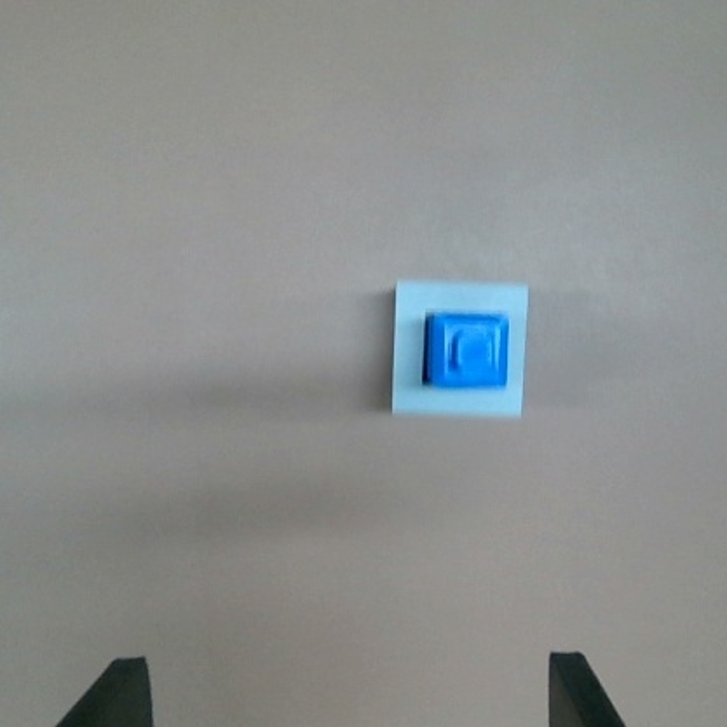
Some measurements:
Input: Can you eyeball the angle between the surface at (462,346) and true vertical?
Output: 86 deg
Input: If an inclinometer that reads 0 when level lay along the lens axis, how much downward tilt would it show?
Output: 87 deg
